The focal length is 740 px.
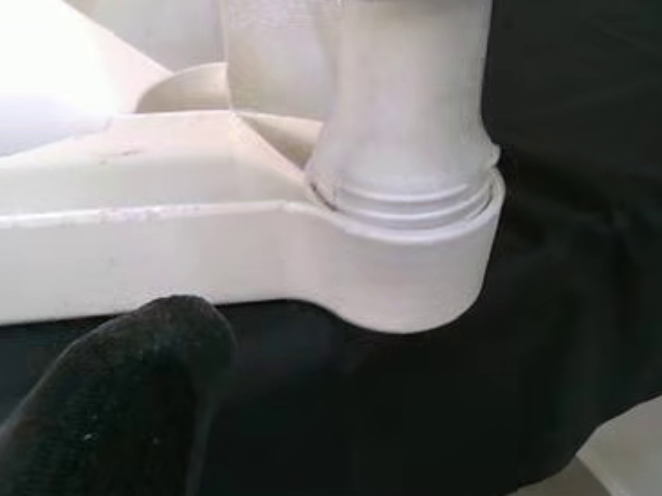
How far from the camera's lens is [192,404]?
8.8 centimetres

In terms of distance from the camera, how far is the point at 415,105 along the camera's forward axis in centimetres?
19.6

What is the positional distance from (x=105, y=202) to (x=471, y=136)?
106mm

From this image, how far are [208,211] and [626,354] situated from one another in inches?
7.21

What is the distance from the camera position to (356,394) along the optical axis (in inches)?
10.04

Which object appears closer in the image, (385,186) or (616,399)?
(385,186)

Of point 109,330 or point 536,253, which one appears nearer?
point 109,330

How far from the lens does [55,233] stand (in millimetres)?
215

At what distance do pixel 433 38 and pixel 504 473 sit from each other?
0.655 ft

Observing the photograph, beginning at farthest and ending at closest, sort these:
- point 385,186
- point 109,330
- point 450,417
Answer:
1. point 450,417
2. point 385,186
3. point 109,330

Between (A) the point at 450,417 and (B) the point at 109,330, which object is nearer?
(B) the point at 109,330

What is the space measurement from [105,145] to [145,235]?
0.028m

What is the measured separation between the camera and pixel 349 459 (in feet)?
0.886

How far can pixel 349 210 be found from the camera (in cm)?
21.8

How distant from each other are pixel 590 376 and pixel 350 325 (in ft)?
0.378

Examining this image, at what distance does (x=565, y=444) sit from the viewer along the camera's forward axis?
31.1 cm

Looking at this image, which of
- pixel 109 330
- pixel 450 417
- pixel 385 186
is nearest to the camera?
pixel 109 330

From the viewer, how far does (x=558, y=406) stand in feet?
0.971

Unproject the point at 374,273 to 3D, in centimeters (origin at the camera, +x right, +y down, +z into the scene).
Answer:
(1.3, 0.8, 22.6)

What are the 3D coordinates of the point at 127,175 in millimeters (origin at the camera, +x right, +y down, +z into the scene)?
(-57, -20, 212)

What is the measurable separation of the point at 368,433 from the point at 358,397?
0.064ft

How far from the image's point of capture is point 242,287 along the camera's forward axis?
0.784 feet

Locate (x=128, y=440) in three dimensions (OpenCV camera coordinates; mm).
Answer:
(-19, 19, 74)
